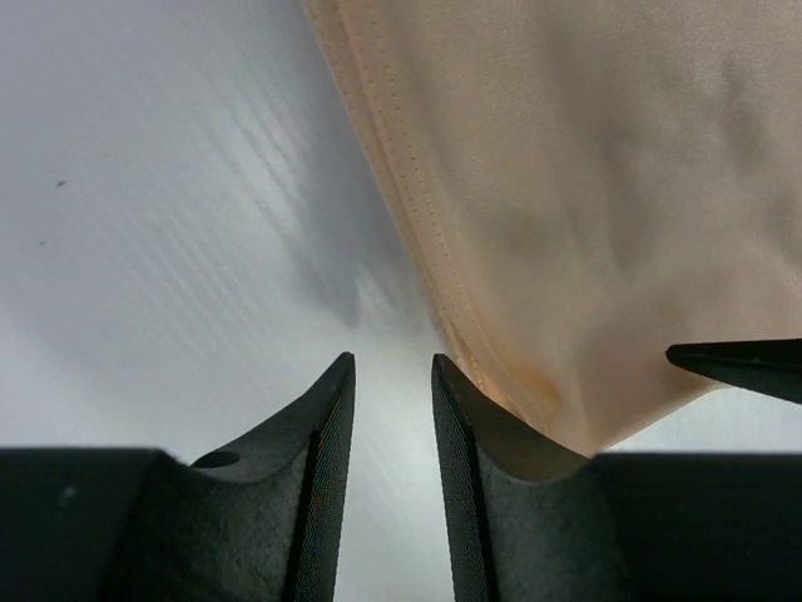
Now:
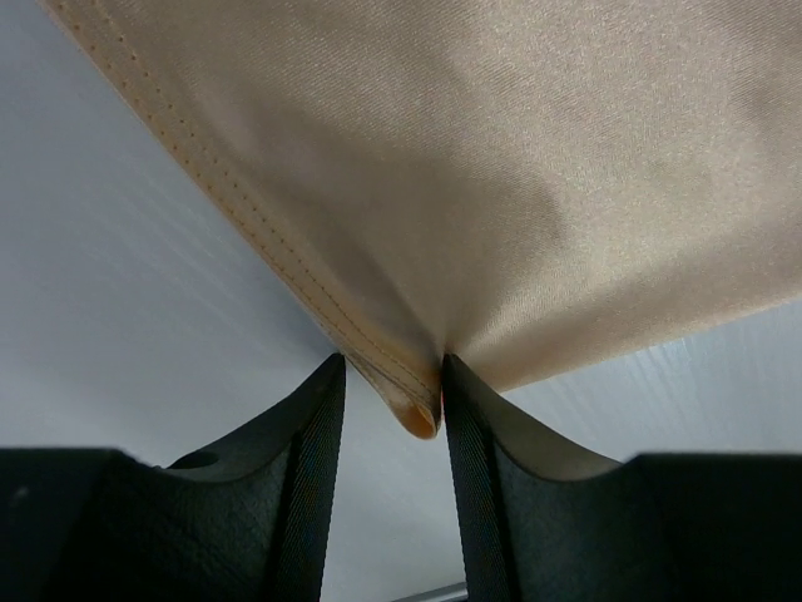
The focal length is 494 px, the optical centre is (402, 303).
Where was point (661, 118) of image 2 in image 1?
[724, 238]
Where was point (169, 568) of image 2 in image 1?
on the gripper
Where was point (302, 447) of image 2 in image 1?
on the gripper
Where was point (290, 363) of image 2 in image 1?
[396, 392]
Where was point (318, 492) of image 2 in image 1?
on the gripper
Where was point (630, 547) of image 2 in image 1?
on the gripper
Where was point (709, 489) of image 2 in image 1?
on the gripper
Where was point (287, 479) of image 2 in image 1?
on the gripper
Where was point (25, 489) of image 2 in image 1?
on the gripper
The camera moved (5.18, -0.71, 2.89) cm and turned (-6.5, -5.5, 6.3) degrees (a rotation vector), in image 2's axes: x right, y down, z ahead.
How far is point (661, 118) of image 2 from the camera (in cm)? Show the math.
Match in image 1: (724, 238)
Lens distortion: small
Without the rotation = (724, 238) rotated by (6.5, 5.5, -6.3) degrees = (793, 131)
Shift in x = 793 - 661 = 132 px
Pixels from centre = 793 - 402 = 391 px
Depth = (focal length * move right - pixels from centre * move ahead) / shift = (494 * 5.18 - 391 * 2.89) / 132 = (2558.92 - 1129.99) / 132 = 1428.93 / 132 = 10.8 cm
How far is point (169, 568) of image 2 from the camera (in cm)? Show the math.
Match in image 1: it moves with the camera, so can't triangulate
Estimated depth ≈ 4.3 cm
